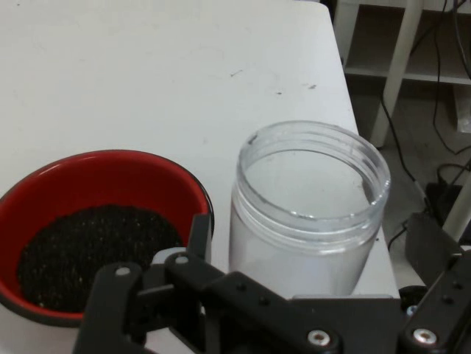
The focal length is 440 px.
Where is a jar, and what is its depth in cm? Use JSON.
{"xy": [311, 188], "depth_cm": 20.5}
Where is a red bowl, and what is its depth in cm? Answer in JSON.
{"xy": [123, 177], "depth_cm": 36.6}
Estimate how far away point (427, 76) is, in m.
1.256
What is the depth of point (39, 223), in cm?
34.2
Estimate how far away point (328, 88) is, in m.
0.563
